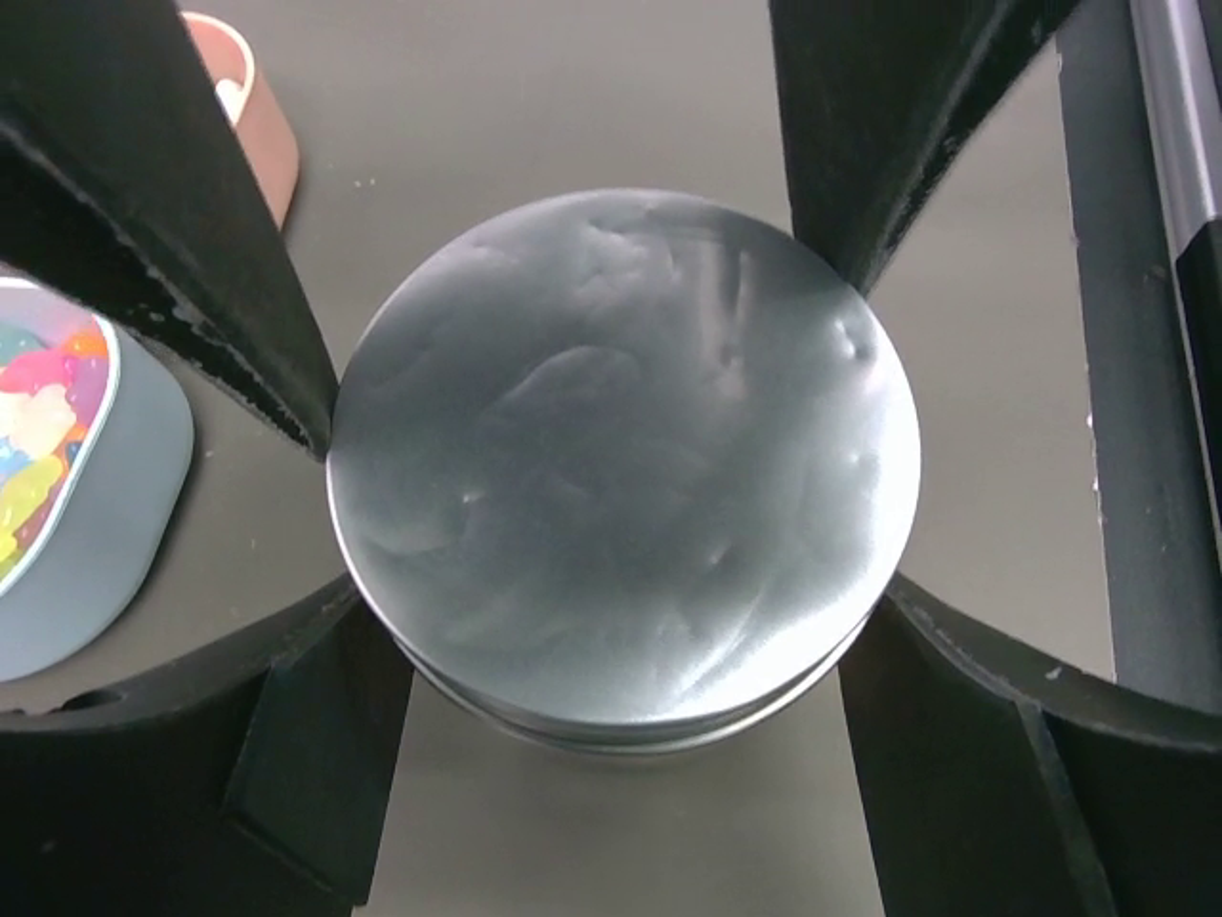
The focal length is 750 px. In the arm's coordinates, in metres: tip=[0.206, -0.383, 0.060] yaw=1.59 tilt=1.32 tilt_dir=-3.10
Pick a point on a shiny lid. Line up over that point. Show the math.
Shiny lid: pixel (621, 459)
Spot straight below the gripper: (625, 555)
Error right in the picture ≈ 0.004 m
Error up in the picture ≈ -0.003 m
Picture right, in the arm's axes = (cos(yaw), sin(yaw)) = (cos(1.59), sin(1.59)) = (-0.019, 1.000)
Picture up, in the arm's axes = (-sin(yaw), cos(yaw)) = (-1.000, -0.019)
Move = error right × picture right + error up × picture up = 0.004 × (-0.019, 1.000) + (-0.003) × (-1.000, -0.019) = (0.003, 0.004) m
Goal = tip + move = (0.206, -0.383) + (0.003, 0.004) = (0.209, -0.379) m
Length of the move = √(0.003² + 0.004²) = 0.005 m
Already lined up (within 0.02 m)? 0.005 < 0.02, so yes
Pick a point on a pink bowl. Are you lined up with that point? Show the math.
Pink bowl: pixel (260, 127)
Spot straight below the gripper: (625, 555)
Error right in the picture ≈ -0.119 m
Error up in the picture ≈ 0.150 m
Picture right, in the arm's axes = (cos(yaw), sin(yaw)) = (cos(1.59), sin(1.59)) = (-0.019, 1.000)
Picture up, in the arm's axes = (-sin(yaw), cos(yaw)) = (-1.000, -0.019)
Move = error right × picture right + error up × picture up = -0.119 × (-0.019, 1.000) + 0.150 × (-1.000, -0.019) = (-0.148, -0.122) m
Goal = tip + move = (0.206, -0.383) + (-0.148, -0.122) = (0.058, -0.505) m
Length of the move = √((-0.148)² + (-0.122)²) = 0.192 m
Lined up (within 0.02 m)? 0.192 ≥ 0.02, so no
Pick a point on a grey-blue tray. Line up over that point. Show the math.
Grey-blue tray: pixel (115, 554)
Spot straight below the gripper: (625, 555)
Error right in the picture ≈ -0.135 m
Error up in the picture ≈ 0.013 m
Picture right, in the arm's axes = (cos(yaw), sin(yaw)) = (cos(1.59), sin(1.59)) = (-0.019, 1.000)
Picture up, in the arm's axes = (-sin(yaw), cos(yaw)) = (-1.000, -0.019)
Move = error right × picture right + error up × picture up = -0.135 × (-0.019, 1.000) + 0.013 × (-1.000, -0.019) = (-0.010, -0.135) m
Goal = tip + move = (0.206, -0.383) + (-0.010, -0.135) = (0.196, -0.518) m
Length of the move = √((-0.010)² + (-0.135)²) = 0.135 m
Already lined up (within 0.02 m)? 0.135 ≥ 0.02, so no
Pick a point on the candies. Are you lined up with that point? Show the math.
Candies: pixel (29, 447)
Spot straight below the gripper: (625, 555)
Error right in the picture ≈ -0.172 m
Error up in the picture ≈ 0.045 m
Picture right, in the arm's axes = (cos(yaw), sin(yaw)) = (cos(1.59), sin(1.59)) = (-0.019, 1.000)
Picture up, in the arm's axes = (-sin(yaw), cos(yaw)) = (-1.000, -0.019)
Move = error right × picture right + error up × picture up = -0.172 × (-0.019, 1.000) + 0.045 × (-1.000, -0.019) = (-0.042, -0.173) m
Goal = tip + move = (0.206, -0.383) + (-0.042, -0.173) = (0.164, -0.556) m
Length of the move = √((-0.042)² + (-0.173)²) = 0.178 m
Lined up (within 0.02 m)? 0.178 ≥ 0.02, so no
